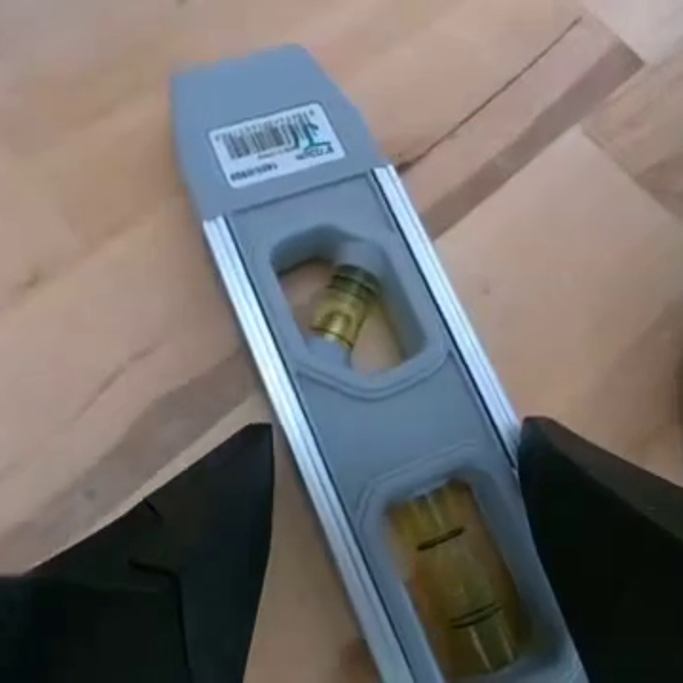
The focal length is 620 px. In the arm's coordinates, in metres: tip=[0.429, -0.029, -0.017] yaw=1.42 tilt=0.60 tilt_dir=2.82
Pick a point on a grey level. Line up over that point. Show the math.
Grey level: at (350, 361)
Going straight down, the gripper lands at: (401, 455)
Offset right in the picture ≈ -0.011 m
Offset up in the picture ≈ 0.013 m
Picture right, in the arm's axes = (cos(yaw), sin(yaw)) = (cos(1.42), sin(1.42)) = (0.150, 0.989)
Picture up, in the arm's axes = (-sin(yaw), cos(yaw)) = (-0.989, 0.150)
Move = offset right × picture right + offset up × picture up = -0.011 × (0.150, 0.989) + 0.013 × (-0.989, 0.150) = (-0.015, -0.009) m
Target = tip + move = (0.429, -0.029) + (-0.015, -0.009) = (0.414, -0.038) m
Length of the move = √((-0.015)² + (-0.009)²) = 0.017 m
Already lined up (within 0.02 m)? 0.017 < 0.02, so yes
